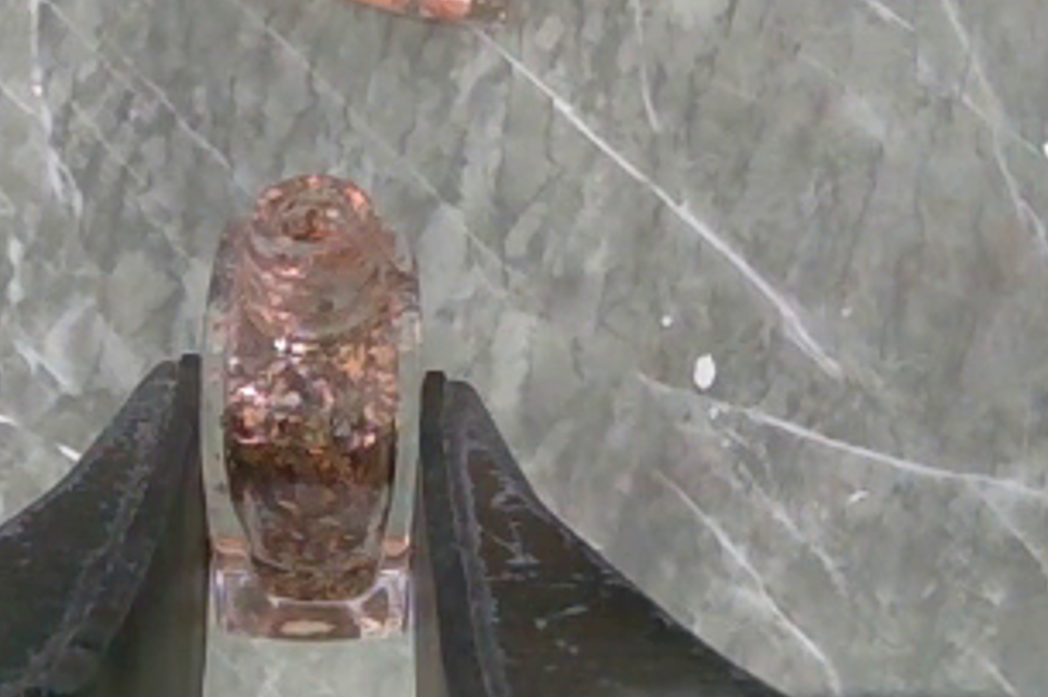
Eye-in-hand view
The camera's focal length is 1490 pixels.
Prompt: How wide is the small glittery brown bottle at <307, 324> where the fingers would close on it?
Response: Best guess: 19 millimeters.

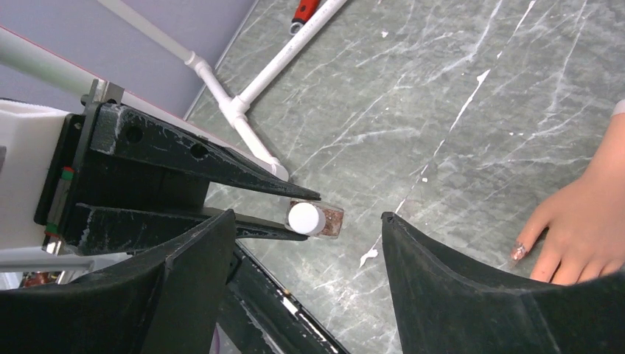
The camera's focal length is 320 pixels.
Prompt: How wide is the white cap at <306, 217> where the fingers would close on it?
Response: Best guess: 19 millimeters.

